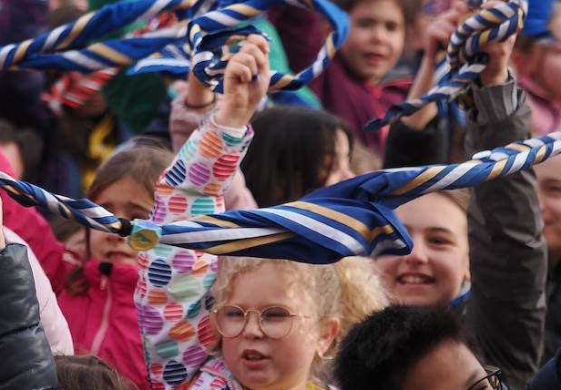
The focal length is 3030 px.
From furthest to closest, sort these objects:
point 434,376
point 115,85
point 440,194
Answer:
point 115,85, point 440,194, point 434,376

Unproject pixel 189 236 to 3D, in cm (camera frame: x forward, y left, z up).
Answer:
(643, 19, -9)

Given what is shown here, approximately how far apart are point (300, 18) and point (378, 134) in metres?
0.64

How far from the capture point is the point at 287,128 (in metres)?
9.37

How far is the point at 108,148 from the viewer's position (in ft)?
43.7

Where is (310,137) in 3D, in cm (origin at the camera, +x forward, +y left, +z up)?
(932, -9, 18)

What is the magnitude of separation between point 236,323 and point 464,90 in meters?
0.93

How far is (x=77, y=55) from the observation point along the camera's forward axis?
8.53 m

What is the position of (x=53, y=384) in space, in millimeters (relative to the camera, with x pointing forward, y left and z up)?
(5903, 443, -370)

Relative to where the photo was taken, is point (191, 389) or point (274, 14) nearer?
point (191, 389)

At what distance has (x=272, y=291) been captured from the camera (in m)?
7.63

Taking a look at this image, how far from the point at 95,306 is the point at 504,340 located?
140 cm

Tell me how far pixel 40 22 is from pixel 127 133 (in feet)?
2.02

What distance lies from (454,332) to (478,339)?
118 cm

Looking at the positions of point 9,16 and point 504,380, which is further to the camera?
point 9,16

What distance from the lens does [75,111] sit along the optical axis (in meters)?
13.3

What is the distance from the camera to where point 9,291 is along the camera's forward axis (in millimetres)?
5777

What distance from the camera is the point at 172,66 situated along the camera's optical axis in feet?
29.2

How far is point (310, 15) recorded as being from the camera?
42.0 feet

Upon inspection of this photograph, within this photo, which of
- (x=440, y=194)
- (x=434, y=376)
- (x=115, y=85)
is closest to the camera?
(x=434, y=376)

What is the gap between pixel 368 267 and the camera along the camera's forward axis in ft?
28.3

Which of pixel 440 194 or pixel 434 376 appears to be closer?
pixel 434 376

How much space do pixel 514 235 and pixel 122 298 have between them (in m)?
1.44
